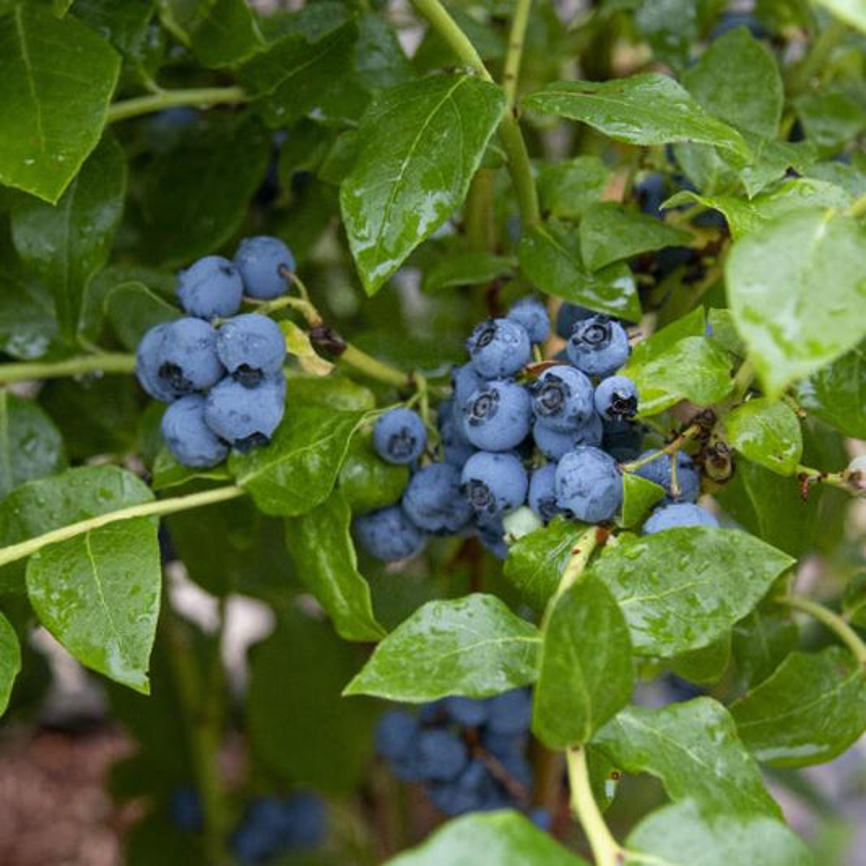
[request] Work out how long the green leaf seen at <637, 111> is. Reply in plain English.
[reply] 1.7 inches or so.
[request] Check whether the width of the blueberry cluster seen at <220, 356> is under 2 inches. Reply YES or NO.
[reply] YES
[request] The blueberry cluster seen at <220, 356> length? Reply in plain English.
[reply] 1.9 inches.
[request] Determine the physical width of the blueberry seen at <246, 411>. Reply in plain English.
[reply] 0.7 inches wide.
